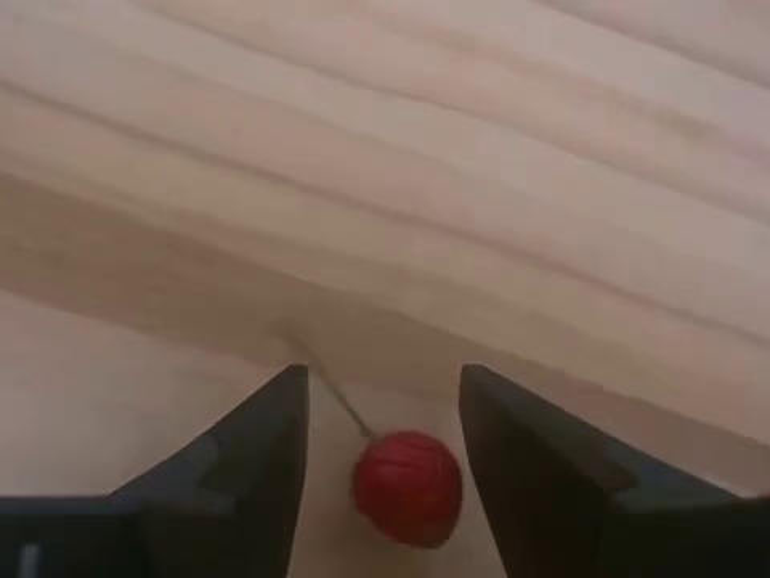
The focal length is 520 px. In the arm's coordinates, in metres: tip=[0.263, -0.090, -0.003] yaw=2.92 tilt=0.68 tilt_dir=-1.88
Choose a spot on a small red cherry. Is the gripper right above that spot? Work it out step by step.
Small red cherry: at (406, 485)
Where the gripper would land: (382, 388)
Gap right in the picture: about 0.003 m
Gap up in the picture: about -0.021 m
Picture right, in the arm's axes = (cos(yaw), sin(yaw)) = (cos(2.92), sin(2.92)) = (-0.976, 0.220)
Picture up, in the arm's axes = (-sin(yaw), cos(yaw)) = (-0.220, -0.976)
Move = gap right * picture right + gap up * picture up = 0.003 * (-0.976, 0.220) + (-0.021) * (-0.220, -0.976) = (0.002, 0.021) m
New position = tip + move = (0.263, -0.090) + (0.002, 0.021) = (0.265, -0.069) m
Distance to move = sqrt(0.002^2 + 0.021^2) = 0.021 m
Lined up (within 0.02 m)? 0.021 >= 0.02, so no
